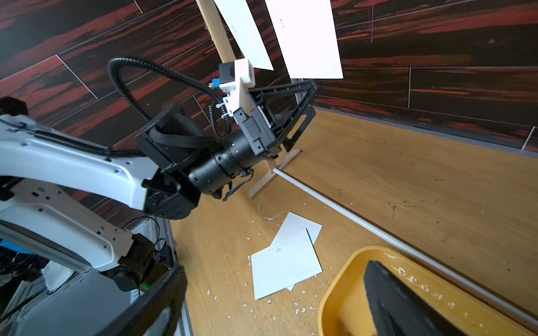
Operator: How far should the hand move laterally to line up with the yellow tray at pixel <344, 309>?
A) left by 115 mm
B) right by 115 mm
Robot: B
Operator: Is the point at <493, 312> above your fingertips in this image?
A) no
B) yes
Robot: A
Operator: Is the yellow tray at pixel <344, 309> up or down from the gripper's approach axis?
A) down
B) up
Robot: A
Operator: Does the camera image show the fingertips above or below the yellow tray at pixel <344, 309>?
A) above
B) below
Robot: A
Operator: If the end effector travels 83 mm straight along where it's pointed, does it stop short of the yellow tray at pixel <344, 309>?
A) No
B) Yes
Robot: B
